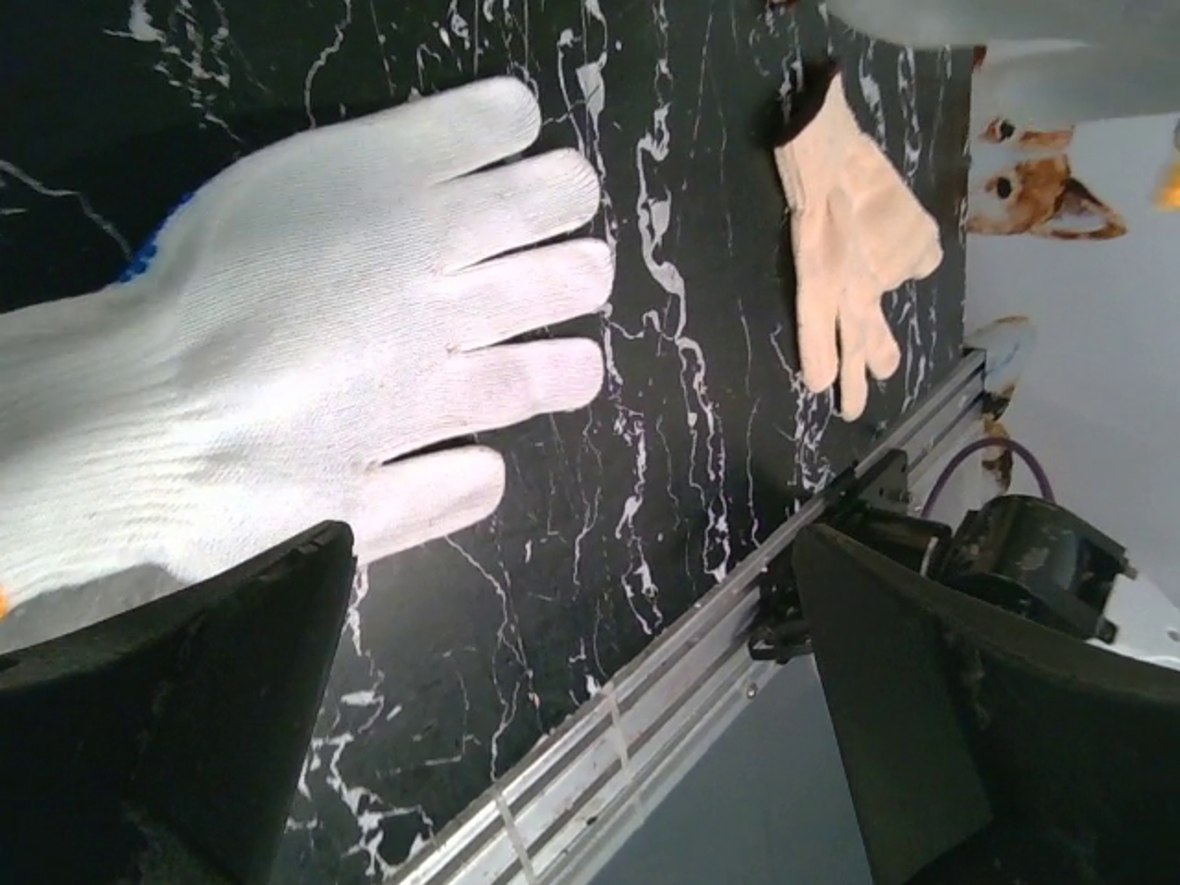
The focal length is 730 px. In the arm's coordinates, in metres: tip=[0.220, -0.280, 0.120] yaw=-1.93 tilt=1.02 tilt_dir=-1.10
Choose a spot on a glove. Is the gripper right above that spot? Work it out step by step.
Glove: pixel (207, 406)
Where the gripper would land: (328, 467)
Offset right in the picture ≈ -0.033 m
Offset up in the picture ≈ 0.022 m
Picture right, in the arm's axes = (cos(yaw), sin(yaw)) = (cos(-1.93), sin(-1.93)) = (-0.352, -0.936)
Picture up, in the arm's axes = (-sin(yaw), cos(yaw)) = (0.936, -0.352)
Move = offset right · picture right + offset up · picture up = -0.033 · (-0.352, -0.936) + 0.022 · (0.936, -0.352) = (0.032, 0.023) m
Goal = tip + move = (0.220, -0.280) + (0.032, 0.023) = (0.252, -0.257) m
Distance to move = √(0.032² + 0.023²) = 0.039 m
Lined up (within 0.02 m)? 0.039 ≥ 0.02, so no
